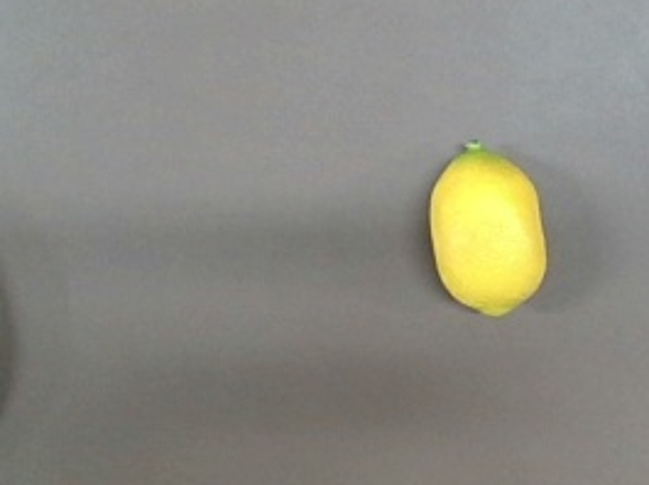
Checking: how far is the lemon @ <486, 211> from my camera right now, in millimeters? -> 477 mm
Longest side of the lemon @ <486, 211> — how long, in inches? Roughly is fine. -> 4 in
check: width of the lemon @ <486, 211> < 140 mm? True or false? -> True
